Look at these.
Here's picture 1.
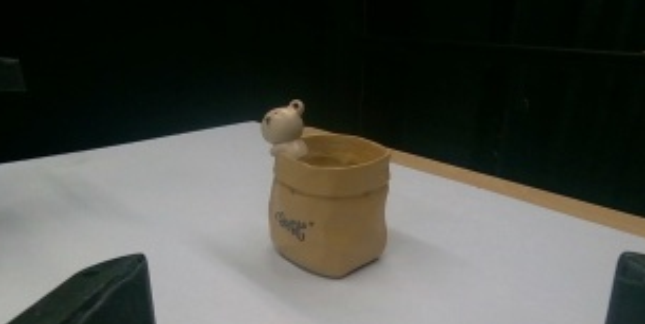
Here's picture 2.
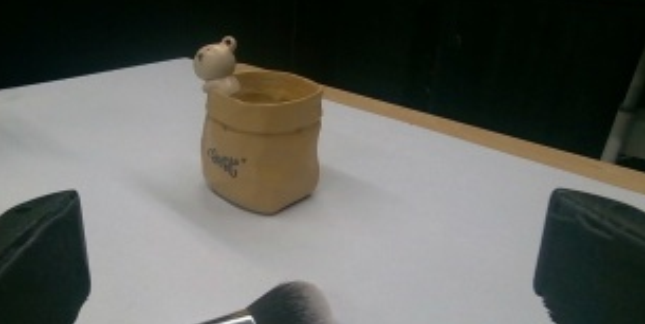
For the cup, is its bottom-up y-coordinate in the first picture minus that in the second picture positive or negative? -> negative
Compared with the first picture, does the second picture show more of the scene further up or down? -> down
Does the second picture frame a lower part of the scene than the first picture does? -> yes
